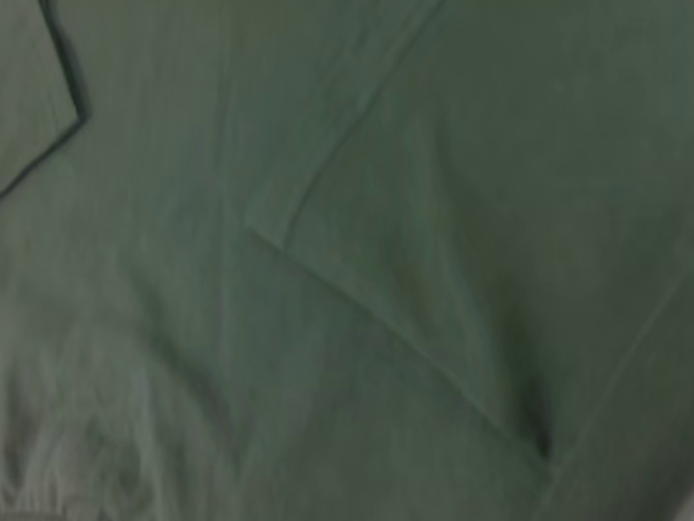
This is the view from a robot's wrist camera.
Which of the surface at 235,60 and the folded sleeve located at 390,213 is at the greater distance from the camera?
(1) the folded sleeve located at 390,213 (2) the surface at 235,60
2
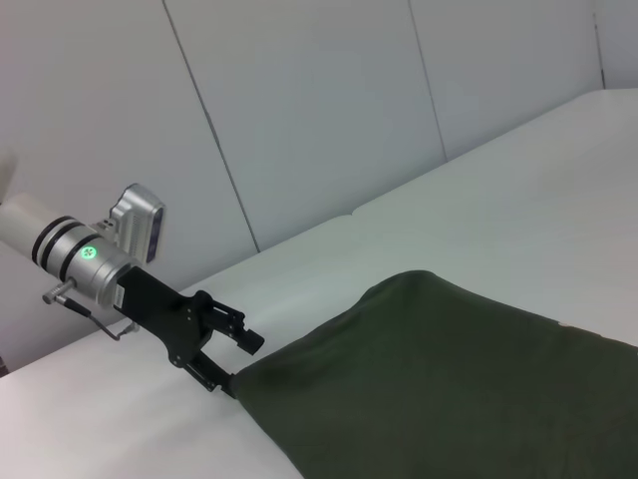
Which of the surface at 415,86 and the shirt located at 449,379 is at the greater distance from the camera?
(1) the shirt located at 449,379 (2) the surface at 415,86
2
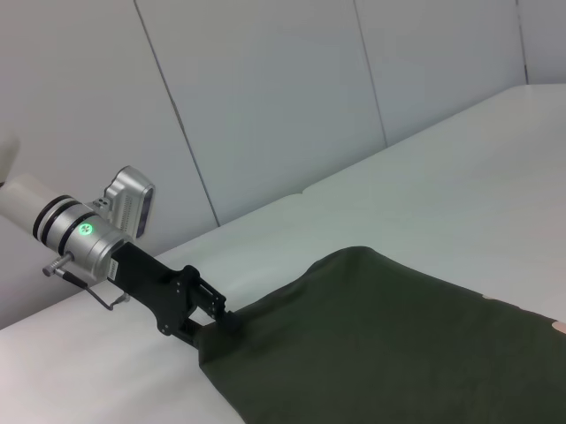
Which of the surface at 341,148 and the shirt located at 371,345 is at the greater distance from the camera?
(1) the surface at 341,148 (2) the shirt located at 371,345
1
